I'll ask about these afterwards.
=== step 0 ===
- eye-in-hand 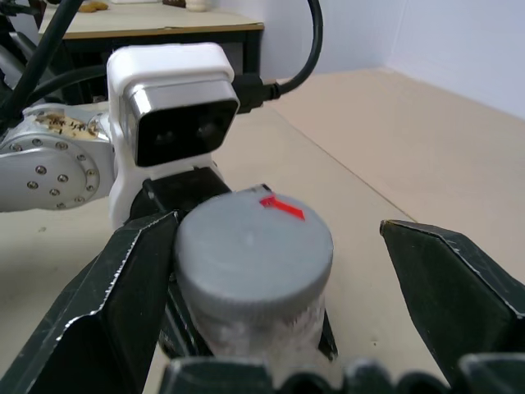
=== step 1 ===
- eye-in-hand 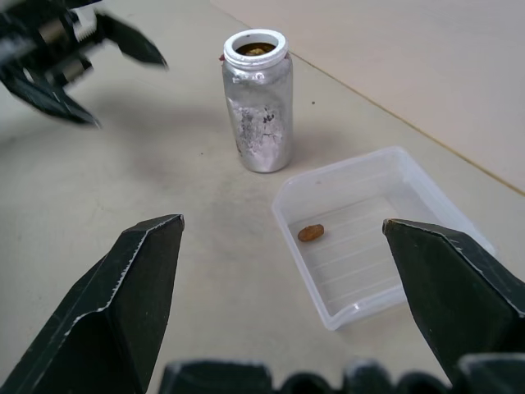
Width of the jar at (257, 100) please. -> 4.9 cm
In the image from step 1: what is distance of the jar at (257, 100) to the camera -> 23.4 cm
